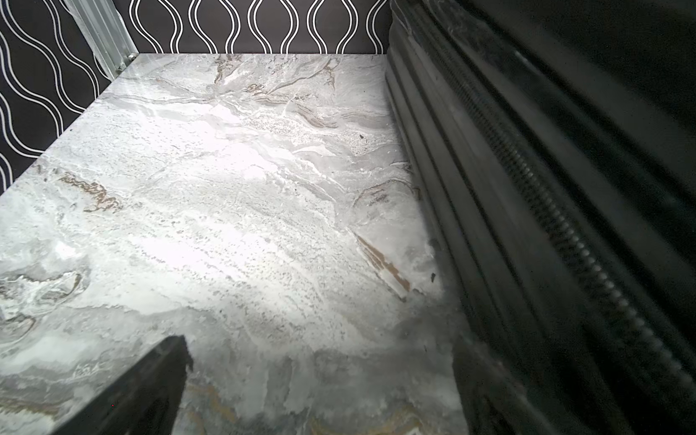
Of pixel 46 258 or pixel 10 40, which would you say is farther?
pixel 10 40

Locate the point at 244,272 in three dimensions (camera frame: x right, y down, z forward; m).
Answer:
(-0.066, 0.032, 0.174)

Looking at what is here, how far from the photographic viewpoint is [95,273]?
16.5cm

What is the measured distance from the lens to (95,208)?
19.3cm

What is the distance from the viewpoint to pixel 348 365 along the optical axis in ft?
0.493

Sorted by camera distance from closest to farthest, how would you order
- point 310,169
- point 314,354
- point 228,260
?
point 314,354 < point 228,260 < point 310,169

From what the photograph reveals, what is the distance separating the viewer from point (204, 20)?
14.05 inches

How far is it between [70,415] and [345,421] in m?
0.128

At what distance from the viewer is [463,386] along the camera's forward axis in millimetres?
99

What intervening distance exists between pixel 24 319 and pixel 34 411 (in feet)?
0.169

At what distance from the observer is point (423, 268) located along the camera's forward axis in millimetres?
187

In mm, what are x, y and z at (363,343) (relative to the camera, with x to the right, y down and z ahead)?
(8, 63, 157)

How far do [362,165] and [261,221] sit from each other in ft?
0.314

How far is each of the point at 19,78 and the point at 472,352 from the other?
450 mm

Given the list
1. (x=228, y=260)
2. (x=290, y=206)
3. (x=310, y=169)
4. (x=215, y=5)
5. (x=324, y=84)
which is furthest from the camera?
(x=215, y=5)

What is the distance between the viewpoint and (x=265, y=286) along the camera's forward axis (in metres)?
0.170

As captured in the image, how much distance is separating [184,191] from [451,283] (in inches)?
7.85

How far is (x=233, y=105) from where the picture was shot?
27.8cm

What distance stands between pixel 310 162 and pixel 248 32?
263 mm

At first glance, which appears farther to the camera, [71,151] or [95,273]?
[71,151]

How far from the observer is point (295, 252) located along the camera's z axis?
185mm

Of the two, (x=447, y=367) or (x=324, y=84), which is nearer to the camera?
(x=447, y=367)

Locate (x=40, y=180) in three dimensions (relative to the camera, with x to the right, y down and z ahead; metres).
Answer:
(-0.247, -0.027, 0.203)
